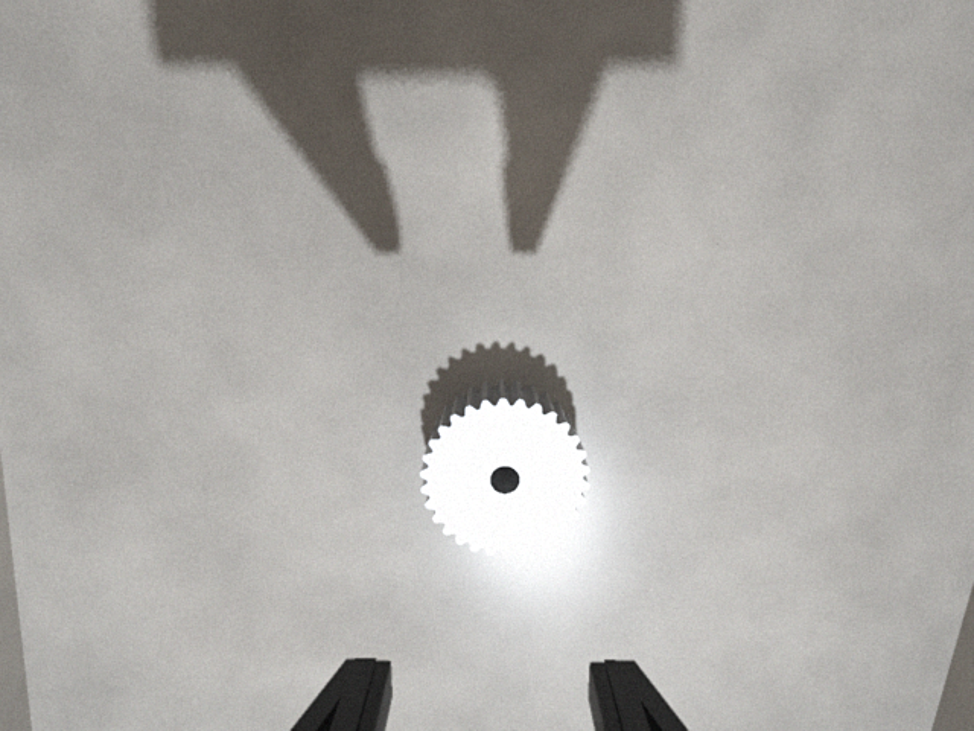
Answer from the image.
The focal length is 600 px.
Query: In a straight line, how far is the bin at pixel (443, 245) from the fingertips? (Unit: cm) A rough figure will do. Write numbers in words.
Result: Eleven centimetres
Query: Robot, how far are your fingertips from the spot at pixel (122, 663)? (Unit: cm) A rough figure will do. Write numbers in words.
Result: Eighteen centimetres
Query: Which direction and how far sideways to align the fingertips with the spot at pixel (63, 264)? (Unit: cm) A rough figure will do. Write numbers in words.
Result: Twelve centimetres left
Query: tcp to the spot at pixel (63, 264) along the approach axis, how far
(Unit: cm) A rough figure will do. Write numbers in words.
Result: Ten centimetres
Query: What vertical offset, in the gripper frame, lies between the spot at pixel (63, 264) and the gripper's approach axis? (Unit: cm) A rough figure will do. Write numbers in words.
Result: Five centimetres up
Query: How far to the left or right of where the gripper is pointing is the spot at pixel (288, 451)? (Unit: cm) A rough figure will do. Write numbers in words.
Result: Six centimetres left
